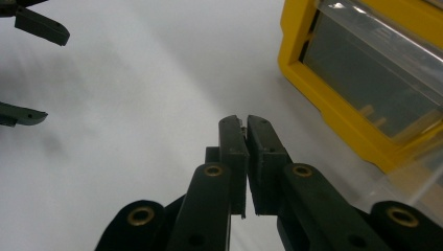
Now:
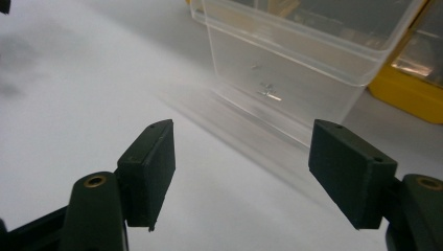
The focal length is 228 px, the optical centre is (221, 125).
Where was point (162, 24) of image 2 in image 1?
[241, 90]
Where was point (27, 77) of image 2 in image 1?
[74, 130]
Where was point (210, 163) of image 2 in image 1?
out of view
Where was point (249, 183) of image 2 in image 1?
out of view
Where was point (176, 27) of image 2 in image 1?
[258, 101]
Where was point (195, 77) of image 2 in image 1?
hidden
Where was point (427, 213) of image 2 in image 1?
on the gripper
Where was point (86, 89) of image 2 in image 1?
[138, 172]
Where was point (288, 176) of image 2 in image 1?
out of view
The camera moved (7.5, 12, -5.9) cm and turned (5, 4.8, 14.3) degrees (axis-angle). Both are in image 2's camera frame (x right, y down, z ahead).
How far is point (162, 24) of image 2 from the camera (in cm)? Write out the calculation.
Match in image 1: (241, 90)
Lens distortion: small
Without the rotation = (241, 90) rotated by (-5, -4.8, -14.3) degrees = (215, 109)
Disparity in y = 109 - 24 = 85 px
Pixels from centre = 109 - 125 = -16 px
Depth = (focal length * move down - pixels from centre * move ahead) / disparity = (228 * 12 - (-16) * (-5.9)) / 85 = (2736 - 94.4) / 85 = 2641.6 / 85 = 31.1 cm
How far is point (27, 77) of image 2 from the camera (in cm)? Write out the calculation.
Match in image 1: (74, 130)
Lens distortion: small
Without the rotation = (74, 130) rotated by (-5, -4.8, -14.3) degrees = (52, 192)
Disparity in y = 192 - 77 = 115 px
Pixels from centre = 192 - 125 = 67 px
Depth = (focal length * move down - pixels from centre * move ahead) / disparity = (228 * 12 - 67 * (-5.9)) / 115 = (2736 - (-395.3)) / 115 = 3131.3 / 115 = 27.2 cm
